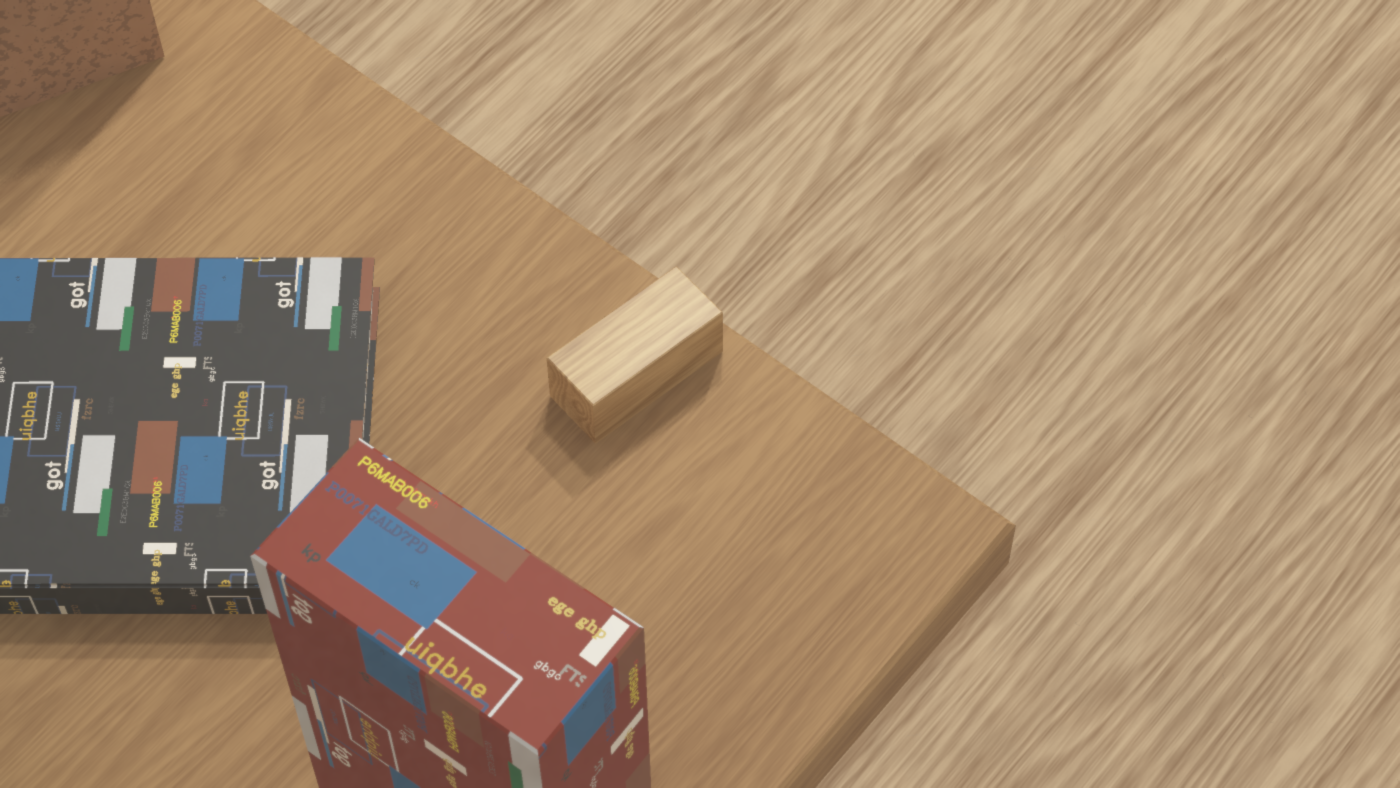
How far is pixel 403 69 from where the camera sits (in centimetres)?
198.5

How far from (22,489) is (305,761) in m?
0.12

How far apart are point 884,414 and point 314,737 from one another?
3.550 feet

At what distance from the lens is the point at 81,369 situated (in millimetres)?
909

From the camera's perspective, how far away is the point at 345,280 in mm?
926

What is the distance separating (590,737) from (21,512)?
260mm

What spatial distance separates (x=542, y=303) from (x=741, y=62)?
106.6cm

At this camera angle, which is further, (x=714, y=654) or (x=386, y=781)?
(x=714, y=654)

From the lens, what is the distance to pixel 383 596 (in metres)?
0.69

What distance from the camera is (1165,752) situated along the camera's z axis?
5.653 ft

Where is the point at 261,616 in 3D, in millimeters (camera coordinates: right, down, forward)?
(-135, 68, 885)

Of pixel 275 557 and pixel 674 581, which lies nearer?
pixel 275 557

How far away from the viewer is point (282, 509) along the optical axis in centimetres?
88.3

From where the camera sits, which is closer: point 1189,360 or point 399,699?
point 399,699

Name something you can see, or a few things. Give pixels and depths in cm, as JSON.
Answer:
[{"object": "block", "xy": [635, 354], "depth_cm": 90.5}]

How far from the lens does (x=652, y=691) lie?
0.87 meters

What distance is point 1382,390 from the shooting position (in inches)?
72.88

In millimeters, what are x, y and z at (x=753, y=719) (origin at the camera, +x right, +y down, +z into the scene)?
(16, 98, 867)
